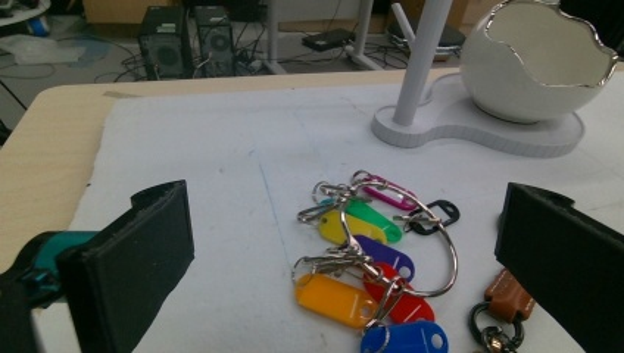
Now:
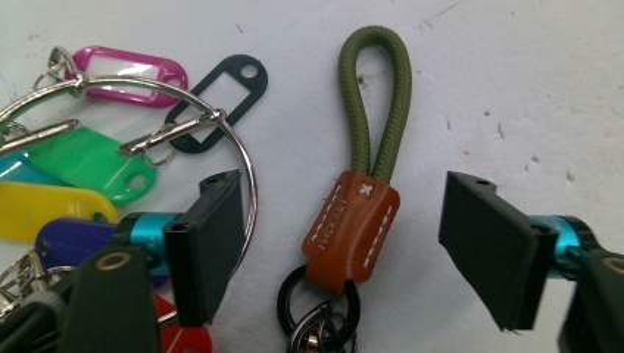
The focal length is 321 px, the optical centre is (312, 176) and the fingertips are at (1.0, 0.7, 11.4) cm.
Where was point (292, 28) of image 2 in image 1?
[471, 198]
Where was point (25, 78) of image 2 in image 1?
[339, 178]
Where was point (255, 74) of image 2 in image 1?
[453, 211]
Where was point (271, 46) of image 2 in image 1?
[459, 202]
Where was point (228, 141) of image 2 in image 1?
[440, 234]
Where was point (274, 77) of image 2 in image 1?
[462, 216]
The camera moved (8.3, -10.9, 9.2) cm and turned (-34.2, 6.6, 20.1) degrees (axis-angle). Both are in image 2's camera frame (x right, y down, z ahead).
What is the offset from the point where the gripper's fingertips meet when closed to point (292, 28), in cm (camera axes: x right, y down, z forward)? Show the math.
Match in image 1: (471, 198)
Lens distortion: small
Without the rotation = (471, 198) rotated by (34.2, -6.6, -20.1) degrees = (415, -67)
Shift in x = 415 - 292 = 123 px
Pixels from centre = 415 - 312 = 103 px
Depth = (focal length · move right - pixels from centre · move ahead) / shift = (321 · 8.3 - 103 · 9.2) / 123 = (2664.3 - 947.6) / 123 = 1716.7 / 123 = 14.0 cm
Right of the camera = (x - centre x) · depth / focal length = (292 - 312) · 14.0 / 321 = -0.9 cm
Down from the camera = (y - centre y) · depth / focal length = (28 - 176) · 14.0 / 321 = -6.5 cm
From the fingertips = (right, down, depth) - fingertips = (-0.9, -6.5, 14.0) - (1.0, 0.7, 11.4) = (-1.9, -7.2, 2.6) cm
Between the fingers? no
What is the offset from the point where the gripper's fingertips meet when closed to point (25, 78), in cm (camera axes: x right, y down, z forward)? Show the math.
Match in image 1: (339, 178)
Lens distortion: small
Without the rotation = (339, 178) rotated by (34.2, -6.6, -20.1) degrees = (263, -39)
Shift in x = 263 - 25 = 238 px
Pixels from centre = 263 - 312 = -49 px
Depth = (focal length · move right - pixels from centre · move ahead) / shift = (321 · 8.3 - (-49) · 9.2) / 238 = (2664.3 - (-450.8)) / 238 = 3115.1 / 238 = 13.1 cm
Right of the camera = (x - centre x) · depth / focal length = (25 - 312) · 13.1 / 321 = -11.7 cm
Down from the camera = (y - centre y) · depth / focal length = (78 - 176) · 13.1 / 321 = -4.0 cm
From the fingertips = (right, down, depth) - fingertips = (-11.7, -4.0, 13.1) - (1.0, 0.7, 11.4) = (-12.7, -4.7, 1.7) cm
Between the fingers? no
